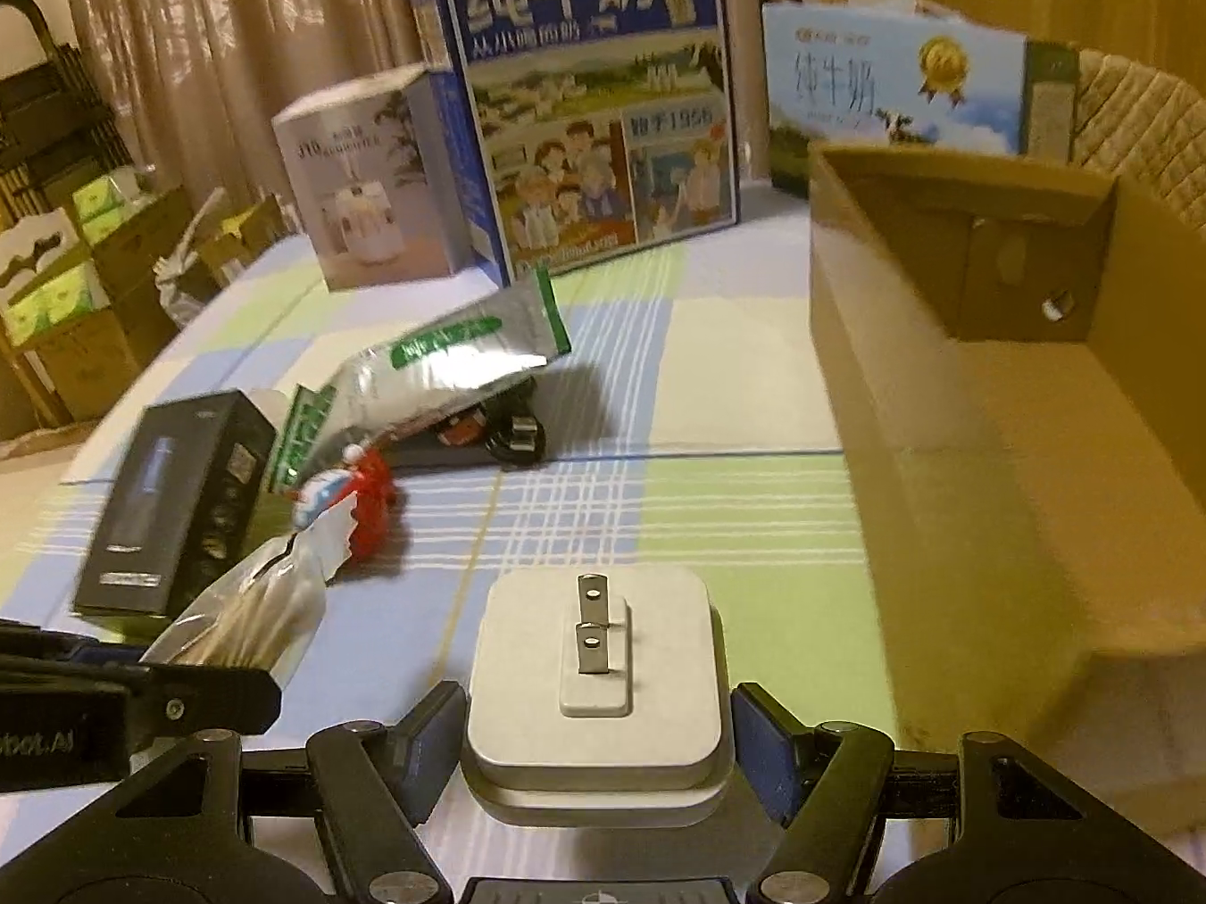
Let's figure out how wide the white plug adapter is. -> 0.05 metres
Depth-wise, which is further back, the white plug adapter or the cardboard box at (1073,408)? -> the cardboard box
Distance of the white plug adapter at (597,698) relative to the cardboard box at (1073,408)? -> 0.36 metres
